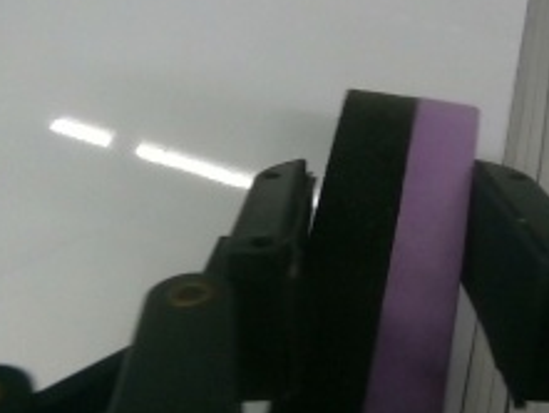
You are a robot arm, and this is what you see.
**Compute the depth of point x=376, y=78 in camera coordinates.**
Roughly 171 mm.

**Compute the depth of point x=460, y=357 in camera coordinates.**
Roughly 135 mm.

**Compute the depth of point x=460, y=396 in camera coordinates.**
Roughly 132 mm.

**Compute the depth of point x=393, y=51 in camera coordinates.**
Roughly 174 mm.

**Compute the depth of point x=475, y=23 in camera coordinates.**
Roughly 176 mm.

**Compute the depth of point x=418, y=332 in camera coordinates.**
Roughly 83 mm.

